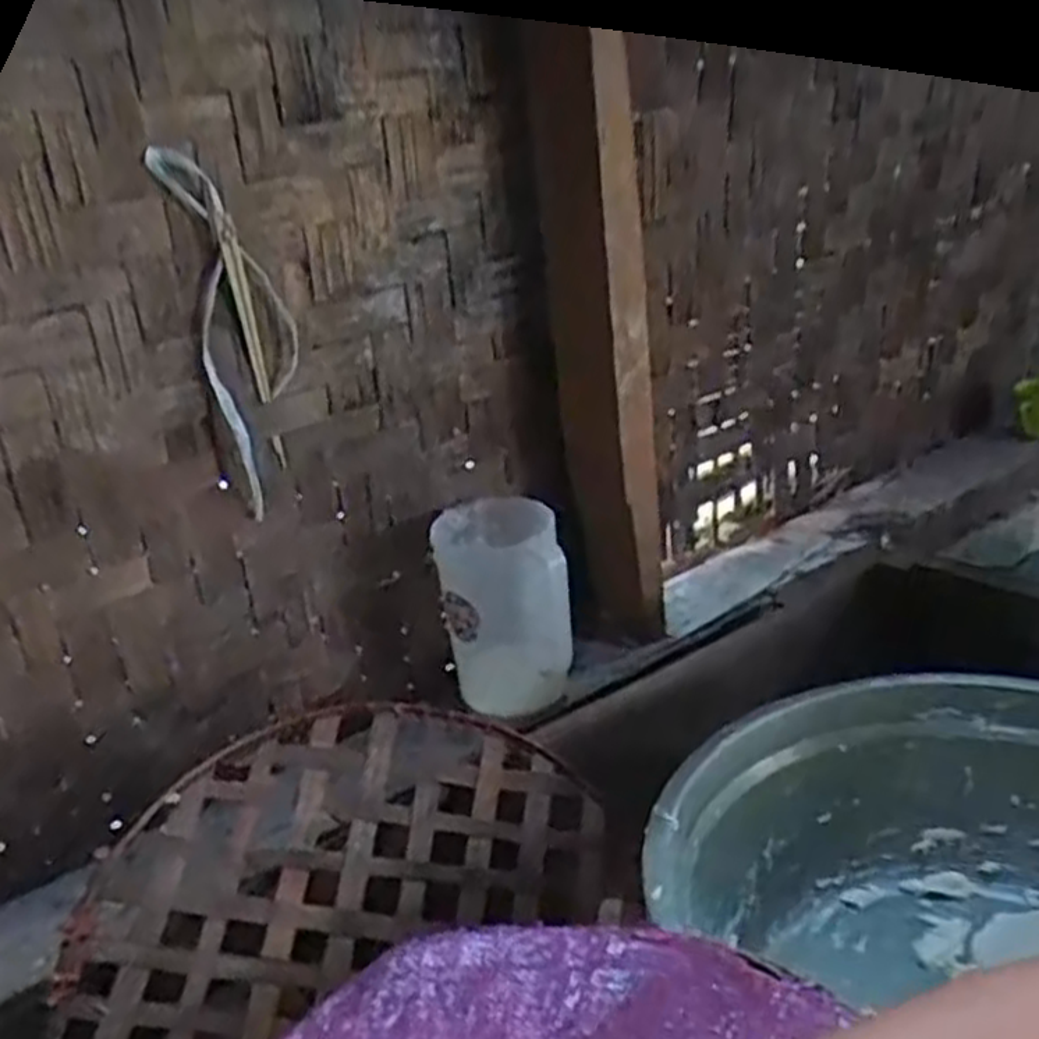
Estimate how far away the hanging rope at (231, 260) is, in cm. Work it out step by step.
Edges: (153, 144), (261, 522)
Physical size ≈ 28.9 cm
Apparent size = √((261 - 153)² + (522 - 144)²) = 393 px
Focal length ≈ 990 px
Distance from the camera = focal length × physical size / apparent size = 990 × 28.9 / 393 = 72.8 cm
